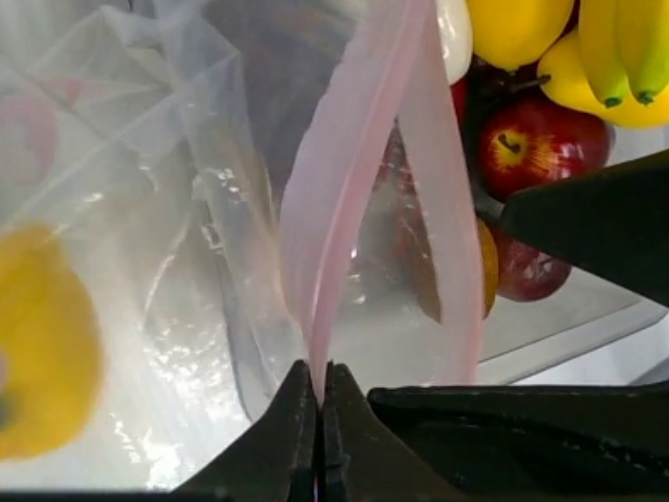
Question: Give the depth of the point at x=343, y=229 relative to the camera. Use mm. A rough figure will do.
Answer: 146

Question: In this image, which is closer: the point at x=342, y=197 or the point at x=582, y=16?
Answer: point at x=342, y=197

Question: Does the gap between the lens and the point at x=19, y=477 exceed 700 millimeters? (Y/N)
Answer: N.

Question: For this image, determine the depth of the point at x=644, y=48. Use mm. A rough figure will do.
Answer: 301

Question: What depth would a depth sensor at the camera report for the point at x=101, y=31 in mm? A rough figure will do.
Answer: 321

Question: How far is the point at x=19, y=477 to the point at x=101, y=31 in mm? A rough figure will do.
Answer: 220

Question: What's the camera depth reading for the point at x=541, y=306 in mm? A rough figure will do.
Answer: 421

